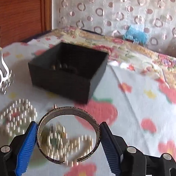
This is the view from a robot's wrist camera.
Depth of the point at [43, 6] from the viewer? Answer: Close to 109.7 centimetres.
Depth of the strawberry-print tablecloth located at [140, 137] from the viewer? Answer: Close to 19.2 centimetres.
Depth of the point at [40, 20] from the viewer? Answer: Close to 116.6 centimetres.
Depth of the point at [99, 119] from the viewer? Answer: Close to 21.3 centimetres.
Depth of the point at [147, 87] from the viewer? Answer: Close to 30.2 centimetres.
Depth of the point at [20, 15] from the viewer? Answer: Close to 88.2 centimetres.
